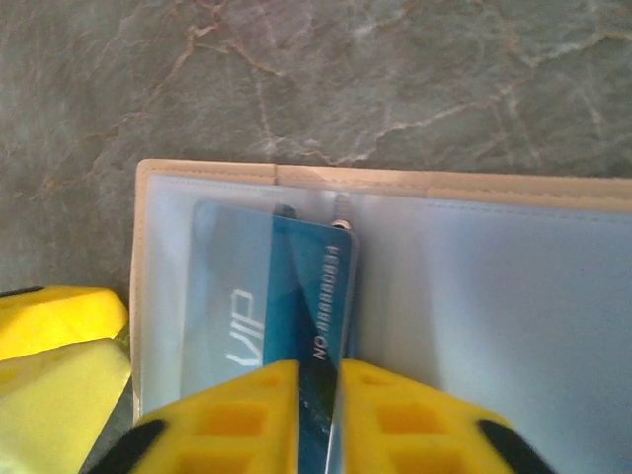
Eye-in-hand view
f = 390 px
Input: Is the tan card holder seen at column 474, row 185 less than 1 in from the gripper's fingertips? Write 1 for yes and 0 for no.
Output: 0
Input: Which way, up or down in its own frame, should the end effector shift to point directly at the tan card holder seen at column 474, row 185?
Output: up
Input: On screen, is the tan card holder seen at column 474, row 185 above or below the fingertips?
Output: above
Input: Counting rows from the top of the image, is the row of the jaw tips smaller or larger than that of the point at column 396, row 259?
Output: larger
